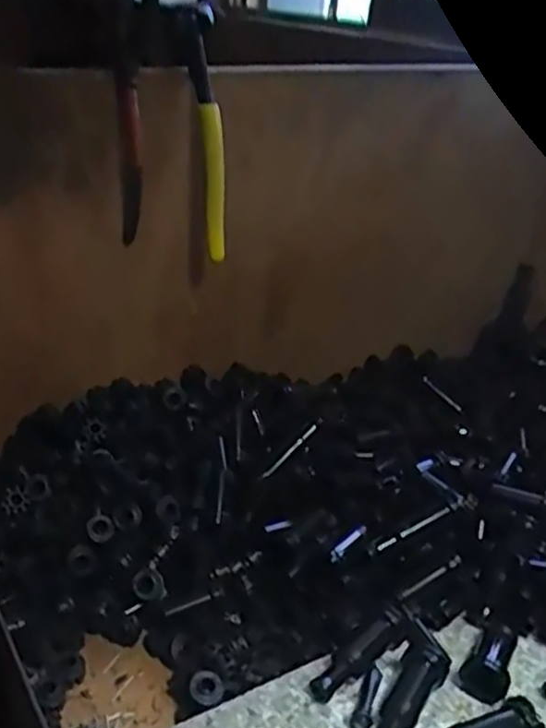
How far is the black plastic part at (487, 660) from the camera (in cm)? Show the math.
Endpoints: (510, 630), (472, 697)
Physical size: about 4.2 cm
Size in pixels = sqrt((510 - 472)^2 + (697 - 630)^2) = 77 px
Focal length: about 740 px
Depth = focal length * physical size / size in pixels = 740 * 4.2 / 77 = 40.4 cm
